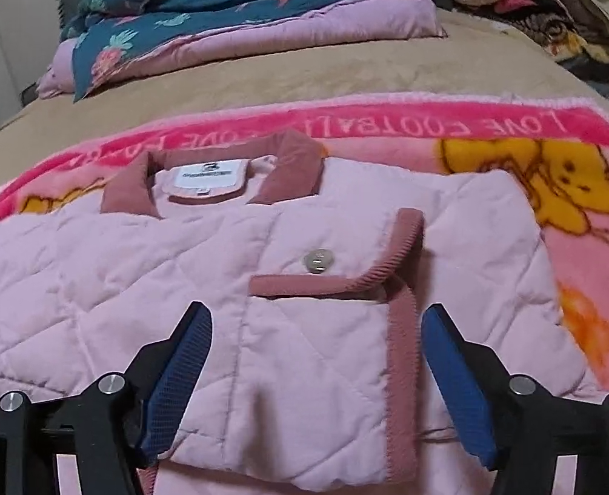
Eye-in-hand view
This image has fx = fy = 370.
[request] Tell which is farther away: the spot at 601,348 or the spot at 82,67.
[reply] The spot at 82,67
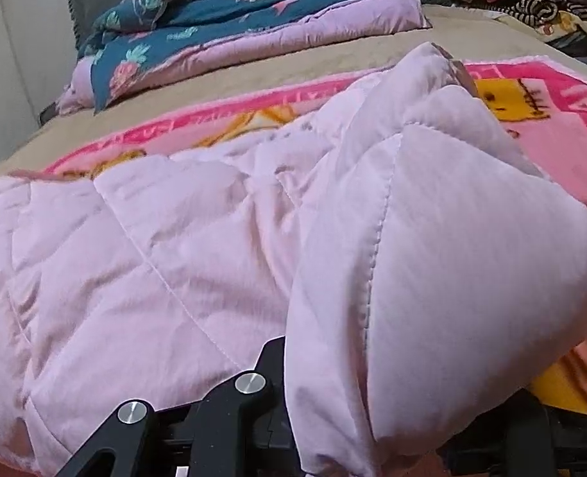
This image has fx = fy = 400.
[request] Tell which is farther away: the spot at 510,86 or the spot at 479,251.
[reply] The spot at 510,86
